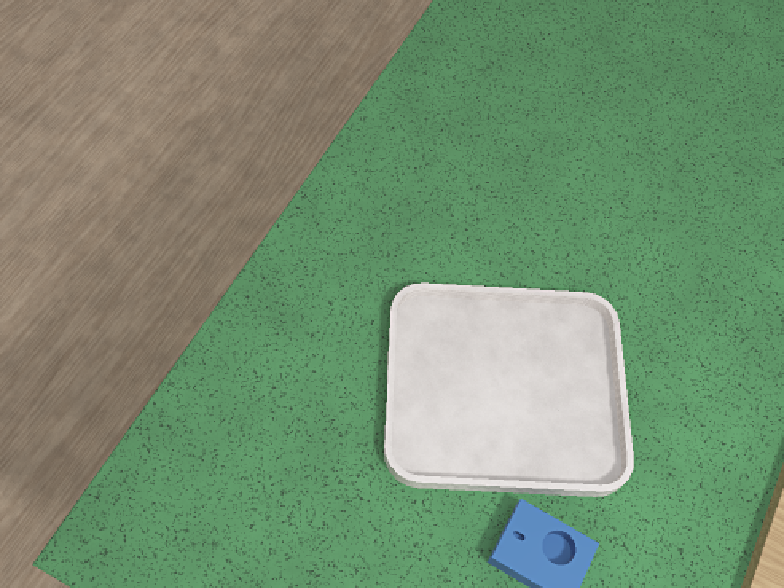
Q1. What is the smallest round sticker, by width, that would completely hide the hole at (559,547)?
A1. 30 mm

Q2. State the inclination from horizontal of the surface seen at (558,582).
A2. 0 degrees

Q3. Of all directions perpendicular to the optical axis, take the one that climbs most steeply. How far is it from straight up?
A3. 62 degrees

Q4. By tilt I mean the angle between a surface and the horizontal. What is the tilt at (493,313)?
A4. 0 degrees

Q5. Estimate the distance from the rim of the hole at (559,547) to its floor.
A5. 17 mm

